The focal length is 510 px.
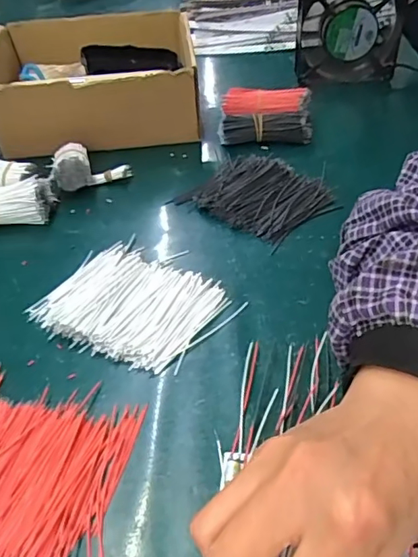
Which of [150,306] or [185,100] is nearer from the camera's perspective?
[150,306]

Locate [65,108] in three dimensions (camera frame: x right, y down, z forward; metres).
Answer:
(-0.141, -0.168, 0.502)

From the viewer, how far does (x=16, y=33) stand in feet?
2.04

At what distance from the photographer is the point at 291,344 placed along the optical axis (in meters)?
0.35

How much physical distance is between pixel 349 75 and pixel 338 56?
0.088ft

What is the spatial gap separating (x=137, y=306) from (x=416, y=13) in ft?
3.29

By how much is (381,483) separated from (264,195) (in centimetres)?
31.1

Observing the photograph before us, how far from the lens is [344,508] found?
0.597 feet

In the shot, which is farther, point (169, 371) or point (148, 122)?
point (148, 122)

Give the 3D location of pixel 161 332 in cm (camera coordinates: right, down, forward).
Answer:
(-3.3, 3.7, 36.0)

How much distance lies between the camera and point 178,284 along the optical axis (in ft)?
1.28

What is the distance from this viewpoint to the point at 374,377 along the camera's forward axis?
9.79 inches

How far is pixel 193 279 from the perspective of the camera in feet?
1.29

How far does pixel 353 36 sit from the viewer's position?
23.19 inches

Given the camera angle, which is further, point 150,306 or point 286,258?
point 286,258

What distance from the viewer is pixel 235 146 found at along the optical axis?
0.54m

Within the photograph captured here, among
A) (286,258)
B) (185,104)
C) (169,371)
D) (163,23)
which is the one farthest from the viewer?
(163,23)

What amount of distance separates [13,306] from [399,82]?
0.51 meters

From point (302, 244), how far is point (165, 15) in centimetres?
36.1

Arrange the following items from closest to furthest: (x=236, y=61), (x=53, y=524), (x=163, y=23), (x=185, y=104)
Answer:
(x=53, y=524)
(x=185, y=104)
(x=163, y=23)
(x=236, y=61)

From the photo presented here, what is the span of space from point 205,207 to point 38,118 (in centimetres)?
19.7

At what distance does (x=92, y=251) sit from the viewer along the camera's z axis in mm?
433

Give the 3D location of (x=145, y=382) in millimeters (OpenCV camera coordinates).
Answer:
(-42, 69, 341)
